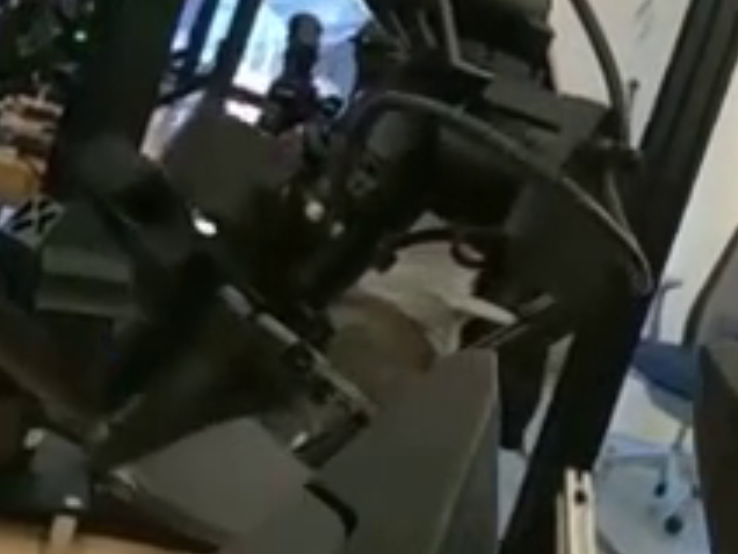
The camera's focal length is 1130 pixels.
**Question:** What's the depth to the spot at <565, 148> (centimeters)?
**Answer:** Approximately 43.3 cm.

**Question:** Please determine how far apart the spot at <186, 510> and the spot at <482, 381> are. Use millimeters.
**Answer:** Approximately 659 mm.

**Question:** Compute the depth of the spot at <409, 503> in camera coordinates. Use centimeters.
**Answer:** Approximately 7.3 cm.

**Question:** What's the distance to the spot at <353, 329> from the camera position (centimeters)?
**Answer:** Approximately 43.2 cm.

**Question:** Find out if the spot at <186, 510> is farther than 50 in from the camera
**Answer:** No.

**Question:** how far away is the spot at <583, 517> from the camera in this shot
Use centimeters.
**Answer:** Approximately 75.9 cm.

